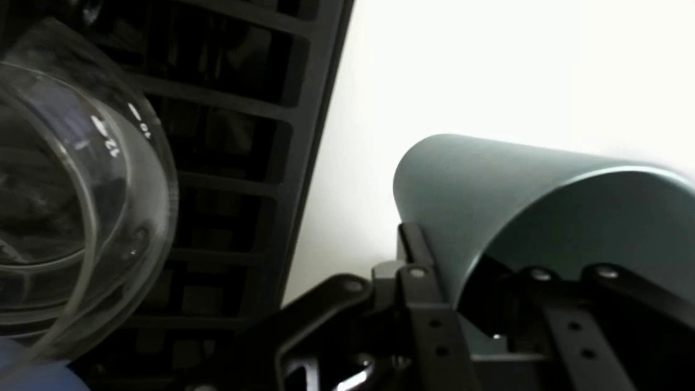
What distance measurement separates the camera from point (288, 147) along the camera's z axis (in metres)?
0.292

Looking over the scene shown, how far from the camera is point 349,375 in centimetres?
11.9

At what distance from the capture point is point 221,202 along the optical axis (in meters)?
0.302

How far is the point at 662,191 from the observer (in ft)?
0.523

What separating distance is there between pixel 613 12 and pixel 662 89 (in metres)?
0.091

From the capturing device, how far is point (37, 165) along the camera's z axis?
251 millimetres

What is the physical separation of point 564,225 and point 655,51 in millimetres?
284

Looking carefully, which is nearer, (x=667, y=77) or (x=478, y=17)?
(x=478, y=17)

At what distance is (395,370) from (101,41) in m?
0.247

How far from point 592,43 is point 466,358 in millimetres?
362

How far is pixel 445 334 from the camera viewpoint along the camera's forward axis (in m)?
0.093

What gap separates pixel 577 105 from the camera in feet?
1.245

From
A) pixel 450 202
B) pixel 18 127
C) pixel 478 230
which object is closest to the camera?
pixel 478 230

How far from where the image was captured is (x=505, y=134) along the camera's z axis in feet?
1.205

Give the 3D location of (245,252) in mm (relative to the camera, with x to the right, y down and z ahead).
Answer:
(-71, 40, 318)

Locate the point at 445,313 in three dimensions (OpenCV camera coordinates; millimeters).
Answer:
(22, 26, 101)

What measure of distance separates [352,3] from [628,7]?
0.756 ft

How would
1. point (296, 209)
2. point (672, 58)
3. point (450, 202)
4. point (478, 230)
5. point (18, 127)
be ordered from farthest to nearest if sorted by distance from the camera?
point (672, 58) → point (296, 209) → point (18, 127) → point (450, 202) → point (478, 230)

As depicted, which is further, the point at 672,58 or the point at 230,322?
the point at 672,58

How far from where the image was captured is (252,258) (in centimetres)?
31.4

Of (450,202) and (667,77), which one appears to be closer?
(450,202)

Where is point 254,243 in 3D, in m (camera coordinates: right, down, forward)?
(-0.065, 0.033, 0.317)

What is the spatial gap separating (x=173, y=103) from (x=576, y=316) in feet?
0.797
